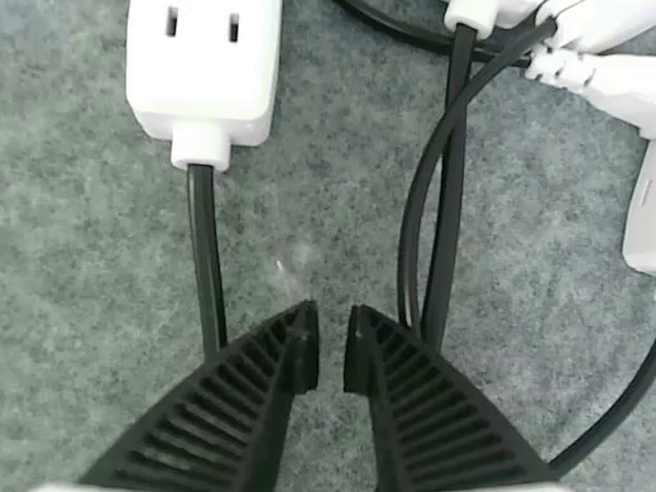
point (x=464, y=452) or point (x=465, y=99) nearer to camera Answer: Point (x=464, y=452).
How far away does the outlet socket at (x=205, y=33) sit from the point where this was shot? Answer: 11.7 centimeters.
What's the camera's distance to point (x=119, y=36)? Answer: 13.7 centimeters.
